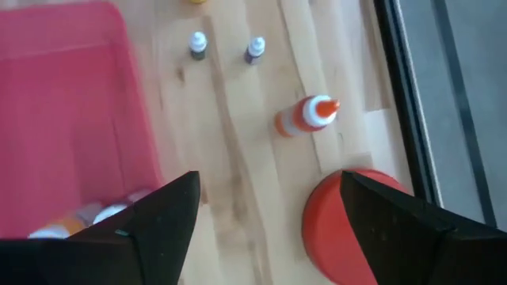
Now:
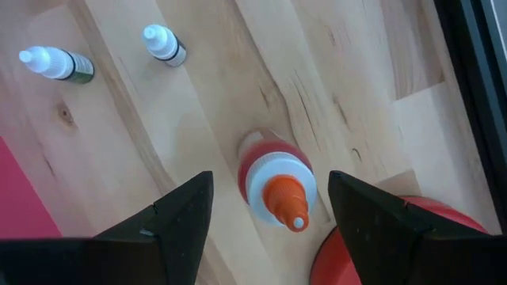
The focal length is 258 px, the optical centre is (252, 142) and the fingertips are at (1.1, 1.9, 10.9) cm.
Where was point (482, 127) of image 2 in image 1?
[408, 137]
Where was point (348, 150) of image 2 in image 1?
[336, 133]
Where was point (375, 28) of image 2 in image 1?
[358, 70]
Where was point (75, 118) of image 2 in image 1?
[186, 79]
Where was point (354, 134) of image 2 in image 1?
[341, 125]
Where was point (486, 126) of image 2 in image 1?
[409, 137]
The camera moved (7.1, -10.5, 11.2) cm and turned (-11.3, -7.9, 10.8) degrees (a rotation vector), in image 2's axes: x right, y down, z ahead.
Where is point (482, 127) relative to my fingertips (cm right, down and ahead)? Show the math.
Same point in image 1: (408, 137)
Lens distortion: small
With the camera's turn undone = (408, 137) rotated by (11.3, 7.9, -10.8) degrees = (459, 45)
Disparity in y = 45 - 127 = -82 px
Pixels from centre = 45 - 142 = -97 px
Depth = (focal length · move down - pixels from centre · move ahead) / disparity = (258 · (-10.5) - (-97) · 11.2) / (-82) = (-2709 - (-1086.4)) / (-82) = -1622.6 / (-82) = 19.8 cm
Right of the camera ≈ 17.9 cm
Down from the camera ≈ -1.2 cm
From the fingertips = (right, down, depth) - fingertips = (17.9, -1.2, 19.8) - (1.1, 1.9, 10.9) = (16.8, -3.1, 8.9) cm
Is that point where the fingertips would close? no
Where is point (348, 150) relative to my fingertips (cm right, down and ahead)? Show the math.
Same point in image 1: (336, 133)
Lens distortion: small
With the camera's turn undone = (336, 133) rotated by (11.3, 7.9, -10.8) degrees = (372, 58)
Disparity in y = 58 - 150 = -92 px
Pixels from centre = 58 - 142 = -84 px
Depth = (focal length · move down - pixels from centre · move ahead) / disparity = (258 · (-10.5) - (-84) · 11.2) / (-92) = (-2709 - (-940.8)) / (-92) = -1768.2 / (-92) = 19.2 cm
Right of the camera = (x - centre x) · depth / focal length = (348 - 252) · 19.2 / 258 = 7.1 cm
Down from the camera = (y - centre y) · depth / focal length = (150 - 142) · 19.2 / 258 = 0.6 cm
From the fingertips = (right, down, depth) - fingertips = (7.1, 0.6, 19.2) - (1.1, 1.9, 10.9) = (6.0, -1.3, 8.3) cm
Is that point where the fingertips would close? no
